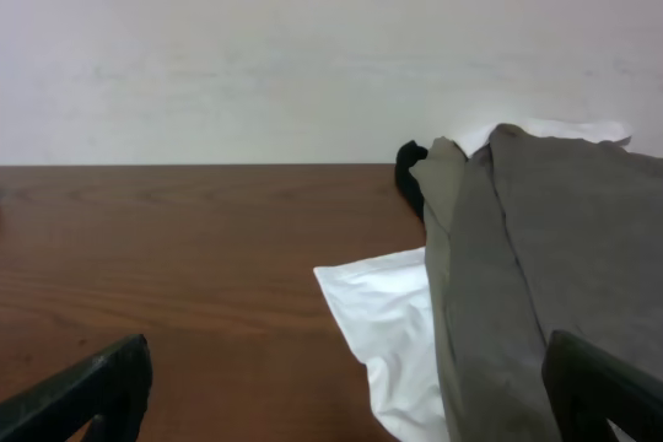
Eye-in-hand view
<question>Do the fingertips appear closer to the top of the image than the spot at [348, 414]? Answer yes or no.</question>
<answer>Yes.</answer>
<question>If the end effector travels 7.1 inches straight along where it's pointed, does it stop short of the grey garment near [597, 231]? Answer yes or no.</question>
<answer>Yes.</answer>
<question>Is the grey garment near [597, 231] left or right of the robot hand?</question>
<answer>With the gripper as reference, the grey garment near [597, 231] sits to the right.</answer>
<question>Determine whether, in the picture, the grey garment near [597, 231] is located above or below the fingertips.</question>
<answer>The grey garment near [597, 231] appears above the fingertips in the picture.</answer>
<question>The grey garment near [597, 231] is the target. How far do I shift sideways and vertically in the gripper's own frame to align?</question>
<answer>Aligning the claw with the grey garment near [597, 231] in the gripper frame takes 9.1 inches to the right and 3.5 inches down.</answer>
